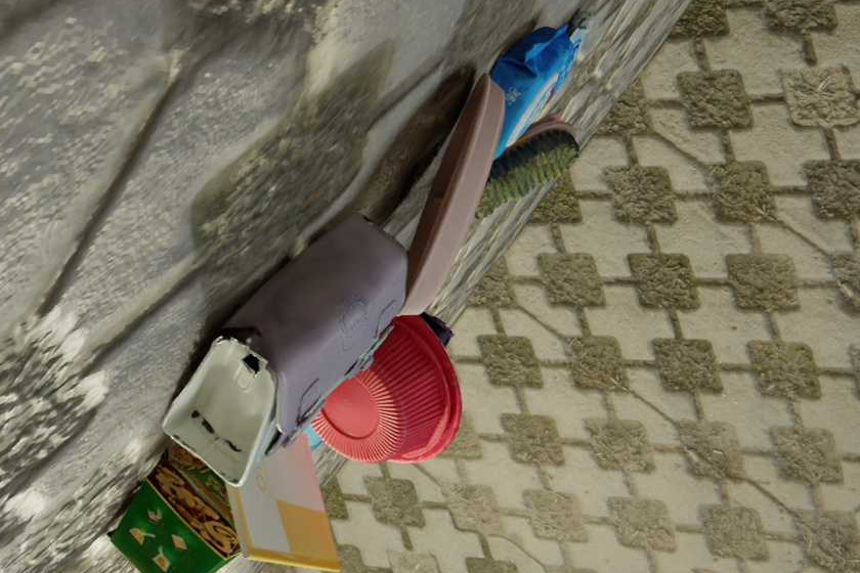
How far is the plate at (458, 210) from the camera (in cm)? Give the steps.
Edge pixels: (494, 81), (409, 315)
Real size ~ 22.6 cm
Size in pixels = sqrt((494 - 409)**2 + (315 - 81)**2) = 249 px
Focal length ~ 940 px
Depth = focal length * real size / size in pixels = 940 * 22.6 / 249 = 85.3 cm
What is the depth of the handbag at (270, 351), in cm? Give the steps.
Edge pixels: (401, 244), (190, 454)
Real size ~ 23.6 cm
Size in pixels = sqrt((401 - 190)**2 + (454 - 244)**2) = 298 px
Depth = focal length * real size / size in pixels = 940 * 23.6 / 298 = 74.4 cm
